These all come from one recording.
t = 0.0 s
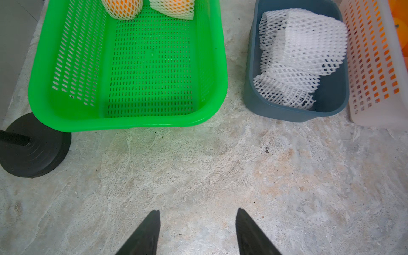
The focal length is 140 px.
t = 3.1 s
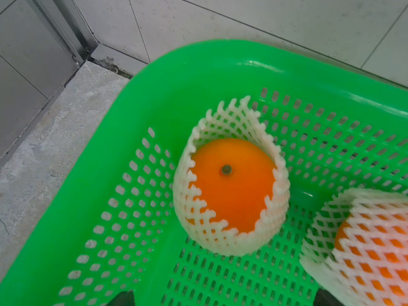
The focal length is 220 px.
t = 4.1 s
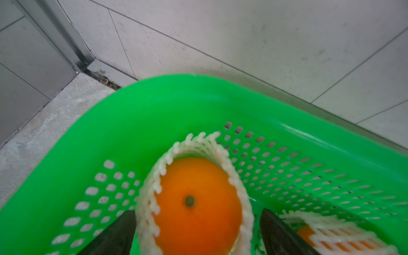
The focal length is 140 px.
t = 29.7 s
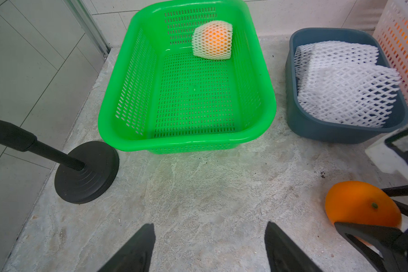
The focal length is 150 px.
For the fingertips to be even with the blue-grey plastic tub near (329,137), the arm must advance 0.177 m.
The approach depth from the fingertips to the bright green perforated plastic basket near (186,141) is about 0.116 m.
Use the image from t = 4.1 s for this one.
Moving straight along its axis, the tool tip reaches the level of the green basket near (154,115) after 0.019 m.
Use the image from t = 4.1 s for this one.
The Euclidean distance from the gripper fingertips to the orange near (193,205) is 0.011 m.
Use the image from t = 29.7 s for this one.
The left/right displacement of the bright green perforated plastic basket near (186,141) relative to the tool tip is 0.032 m left.
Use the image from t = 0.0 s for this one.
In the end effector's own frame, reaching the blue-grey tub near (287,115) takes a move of 0.153 m right, 0.001 m up and 0.171 m forward.
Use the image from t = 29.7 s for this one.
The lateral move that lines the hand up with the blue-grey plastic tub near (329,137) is 0.206 m right.
